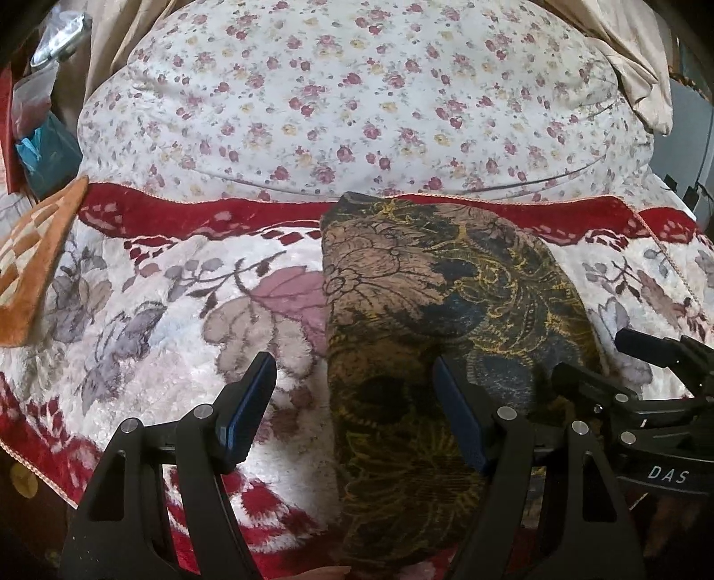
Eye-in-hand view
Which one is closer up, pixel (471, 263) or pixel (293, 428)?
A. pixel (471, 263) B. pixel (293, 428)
B
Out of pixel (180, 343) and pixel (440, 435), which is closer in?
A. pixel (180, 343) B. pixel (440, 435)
B
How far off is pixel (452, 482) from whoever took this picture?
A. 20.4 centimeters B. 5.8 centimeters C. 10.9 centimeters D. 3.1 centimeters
C
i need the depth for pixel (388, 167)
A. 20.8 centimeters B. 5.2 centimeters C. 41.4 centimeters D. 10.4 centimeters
C
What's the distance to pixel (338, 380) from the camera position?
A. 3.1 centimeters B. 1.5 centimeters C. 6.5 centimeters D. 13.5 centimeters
D
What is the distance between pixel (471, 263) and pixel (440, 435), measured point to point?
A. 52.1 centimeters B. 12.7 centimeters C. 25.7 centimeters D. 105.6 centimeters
B
